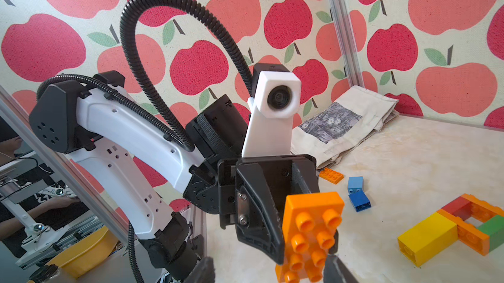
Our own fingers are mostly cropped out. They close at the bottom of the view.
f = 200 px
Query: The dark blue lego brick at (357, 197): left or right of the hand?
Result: right
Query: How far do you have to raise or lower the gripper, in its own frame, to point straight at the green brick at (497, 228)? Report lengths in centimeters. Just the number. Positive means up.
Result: -12.4
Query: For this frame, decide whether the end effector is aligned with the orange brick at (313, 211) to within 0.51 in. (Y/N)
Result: N
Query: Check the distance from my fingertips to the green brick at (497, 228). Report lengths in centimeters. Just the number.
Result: 36.8
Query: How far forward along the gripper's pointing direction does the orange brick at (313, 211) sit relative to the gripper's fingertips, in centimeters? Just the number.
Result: 3.4
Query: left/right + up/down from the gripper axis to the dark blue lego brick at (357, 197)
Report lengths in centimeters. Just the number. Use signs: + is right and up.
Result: [19.4, -19.1]
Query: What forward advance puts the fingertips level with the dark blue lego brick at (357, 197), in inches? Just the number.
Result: 11.6
